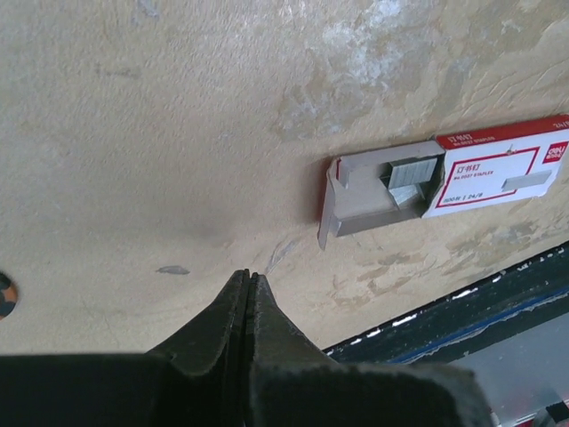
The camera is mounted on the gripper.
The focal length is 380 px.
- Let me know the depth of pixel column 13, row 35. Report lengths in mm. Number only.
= 94
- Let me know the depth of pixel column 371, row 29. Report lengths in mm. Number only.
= 122
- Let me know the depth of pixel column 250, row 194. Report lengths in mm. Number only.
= 153
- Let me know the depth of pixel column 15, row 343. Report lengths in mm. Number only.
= 172
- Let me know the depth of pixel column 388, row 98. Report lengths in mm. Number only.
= 141
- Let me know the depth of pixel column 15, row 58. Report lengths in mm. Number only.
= 97
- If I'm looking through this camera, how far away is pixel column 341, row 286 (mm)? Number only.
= 220
